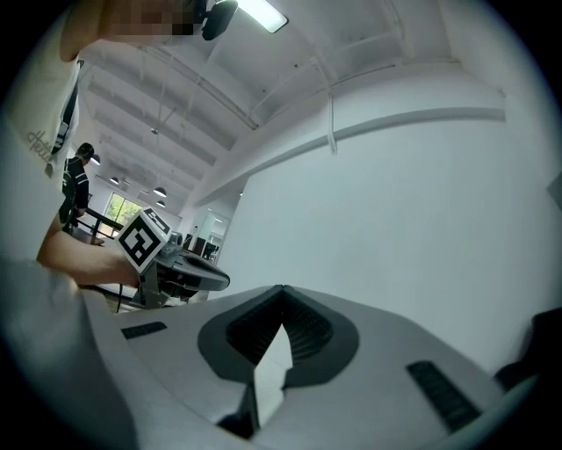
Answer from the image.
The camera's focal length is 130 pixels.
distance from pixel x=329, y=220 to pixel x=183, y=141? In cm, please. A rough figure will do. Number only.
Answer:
459
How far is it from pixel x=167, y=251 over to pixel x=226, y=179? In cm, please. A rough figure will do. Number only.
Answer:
200
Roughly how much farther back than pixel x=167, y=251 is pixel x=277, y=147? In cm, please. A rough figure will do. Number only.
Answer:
102
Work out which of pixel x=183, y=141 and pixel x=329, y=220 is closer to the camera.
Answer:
pixel x=329, y=220
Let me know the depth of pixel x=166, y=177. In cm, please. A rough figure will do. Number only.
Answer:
438
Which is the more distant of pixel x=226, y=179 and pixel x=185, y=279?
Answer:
pixel x=226, y=179
